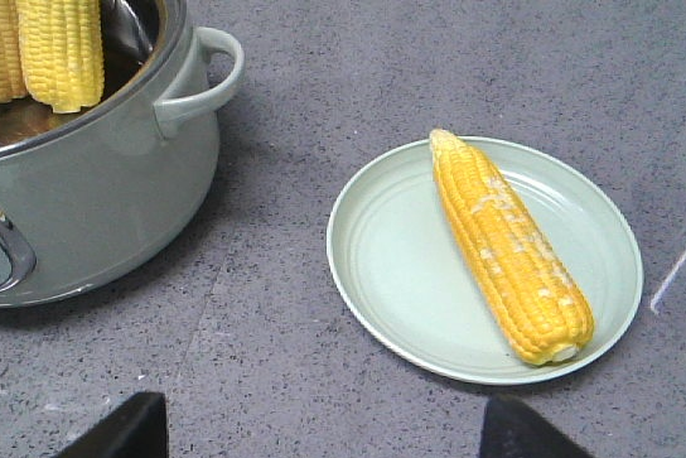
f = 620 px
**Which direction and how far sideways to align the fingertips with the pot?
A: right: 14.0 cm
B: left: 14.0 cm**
B

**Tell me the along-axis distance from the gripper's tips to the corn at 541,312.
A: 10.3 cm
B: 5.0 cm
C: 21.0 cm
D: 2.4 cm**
C

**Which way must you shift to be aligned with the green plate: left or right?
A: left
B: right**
B

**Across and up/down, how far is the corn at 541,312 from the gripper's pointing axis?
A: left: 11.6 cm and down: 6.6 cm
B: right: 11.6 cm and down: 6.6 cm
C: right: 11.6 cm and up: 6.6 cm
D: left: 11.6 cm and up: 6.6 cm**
B

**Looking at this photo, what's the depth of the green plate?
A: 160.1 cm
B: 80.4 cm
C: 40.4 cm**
C

